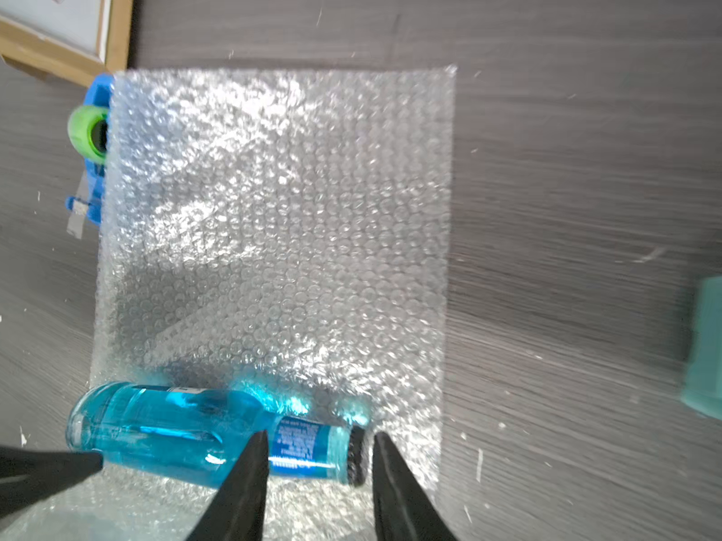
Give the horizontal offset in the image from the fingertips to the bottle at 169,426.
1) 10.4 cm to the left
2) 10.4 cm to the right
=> 1)
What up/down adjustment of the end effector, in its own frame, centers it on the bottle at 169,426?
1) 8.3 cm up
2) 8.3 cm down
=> 2)
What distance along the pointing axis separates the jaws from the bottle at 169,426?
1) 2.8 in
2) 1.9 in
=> 1)
